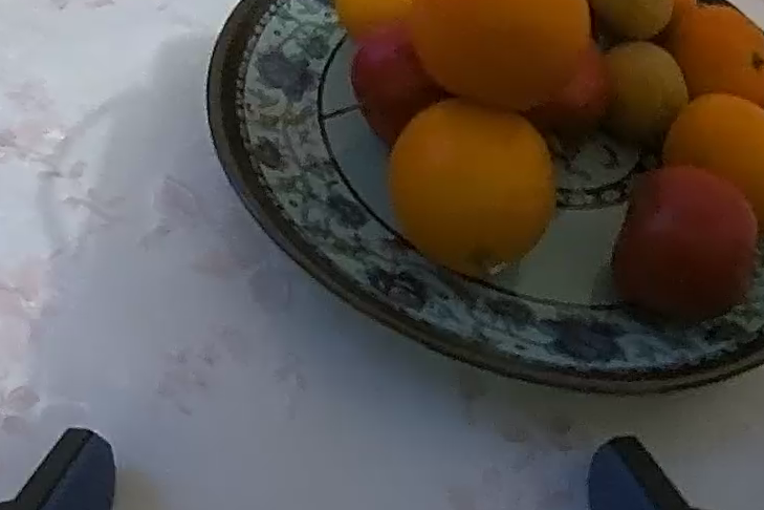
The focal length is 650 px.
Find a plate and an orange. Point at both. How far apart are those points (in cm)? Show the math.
Plate: pixel (302, 158), depth: about 15.1 cm
Orange: pixel (471, 177), depth: about 11.8 cm
Difference in the image plane: about 3.5 cm
Depth difference = 15.1 - 11.8 = 3.3 cm
Straight-line distance = sqrt(difference in the image plane^2 + depth difference^2) = sqrt(3.5^2 + 3.3^2) = 4.8 cm
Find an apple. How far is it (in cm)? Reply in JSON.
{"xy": [686, 239], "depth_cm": 11.0}
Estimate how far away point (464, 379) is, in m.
0.127
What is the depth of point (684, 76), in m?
0.148
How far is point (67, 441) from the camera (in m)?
0.101
